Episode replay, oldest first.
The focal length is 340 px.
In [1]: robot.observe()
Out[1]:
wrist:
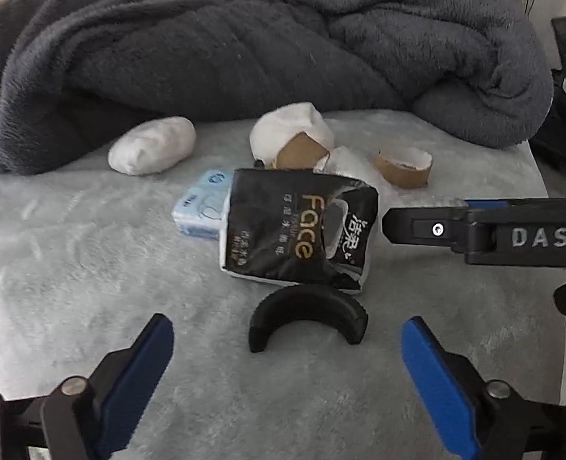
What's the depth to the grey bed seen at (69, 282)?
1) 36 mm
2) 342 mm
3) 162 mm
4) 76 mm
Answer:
3) 162 mm
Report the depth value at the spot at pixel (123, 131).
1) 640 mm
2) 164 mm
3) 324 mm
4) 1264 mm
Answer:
3) 324 mm
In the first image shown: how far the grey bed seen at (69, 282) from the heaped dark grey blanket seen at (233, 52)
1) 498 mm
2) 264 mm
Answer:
2) 264 mm
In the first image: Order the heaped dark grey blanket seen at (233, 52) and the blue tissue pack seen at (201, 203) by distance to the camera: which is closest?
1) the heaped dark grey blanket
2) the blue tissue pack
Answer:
2) the blue tissue pack
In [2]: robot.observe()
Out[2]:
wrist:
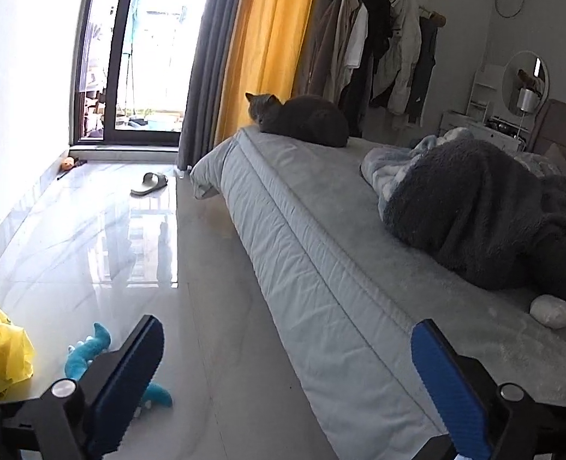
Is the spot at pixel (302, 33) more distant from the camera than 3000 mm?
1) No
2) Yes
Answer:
1) No
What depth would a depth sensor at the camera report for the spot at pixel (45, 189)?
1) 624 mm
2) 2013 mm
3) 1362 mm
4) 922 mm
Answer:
3) 1362 mm
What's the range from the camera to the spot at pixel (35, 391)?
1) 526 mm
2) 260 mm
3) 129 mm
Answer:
1) 526 mm
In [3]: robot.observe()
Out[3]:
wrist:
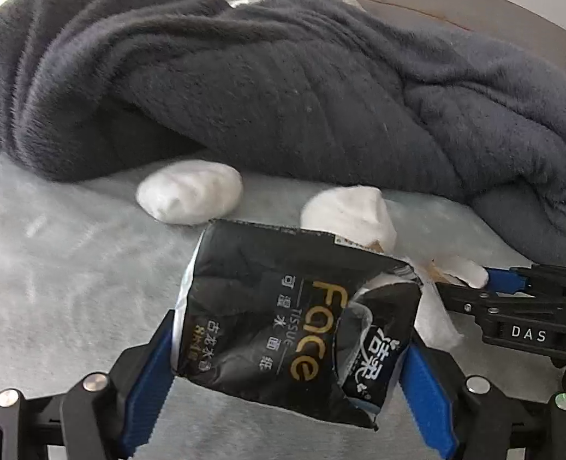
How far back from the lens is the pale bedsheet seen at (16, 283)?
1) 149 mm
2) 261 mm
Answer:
1) 149 mm
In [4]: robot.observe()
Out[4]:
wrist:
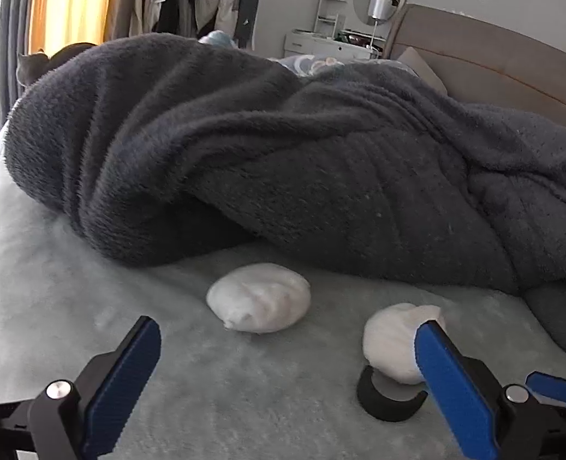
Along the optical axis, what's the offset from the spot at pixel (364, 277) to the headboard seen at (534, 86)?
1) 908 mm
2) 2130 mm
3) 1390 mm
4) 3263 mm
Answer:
1) 908 mm
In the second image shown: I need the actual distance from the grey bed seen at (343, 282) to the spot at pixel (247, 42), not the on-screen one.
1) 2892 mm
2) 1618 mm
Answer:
2) 1618 mm
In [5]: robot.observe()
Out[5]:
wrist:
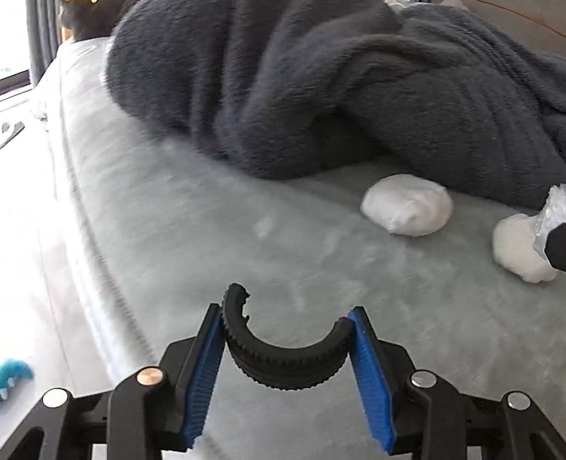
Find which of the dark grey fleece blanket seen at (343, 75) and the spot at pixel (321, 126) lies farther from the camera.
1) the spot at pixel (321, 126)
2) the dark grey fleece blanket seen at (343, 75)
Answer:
1) the spot at pixel (321, 126)
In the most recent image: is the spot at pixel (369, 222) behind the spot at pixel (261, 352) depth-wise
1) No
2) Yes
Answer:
2) Yes
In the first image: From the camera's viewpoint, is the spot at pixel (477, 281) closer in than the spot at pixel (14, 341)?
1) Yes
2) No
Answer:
2) No
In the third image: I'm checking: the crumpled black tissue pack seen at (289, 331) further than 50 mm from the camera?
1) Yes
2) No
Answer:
1) Yes
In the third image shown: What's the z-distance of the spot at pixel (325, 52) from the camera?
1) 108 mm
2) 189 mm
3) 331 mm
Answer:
3) 331 mm
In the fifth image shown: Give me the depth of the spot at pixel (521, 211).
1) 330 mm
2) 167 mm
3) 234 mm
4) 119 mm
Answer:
1) 330 mm
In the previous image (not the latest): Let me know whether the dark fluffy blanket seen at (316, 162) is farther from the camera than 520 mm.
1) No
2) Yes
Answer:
1) No
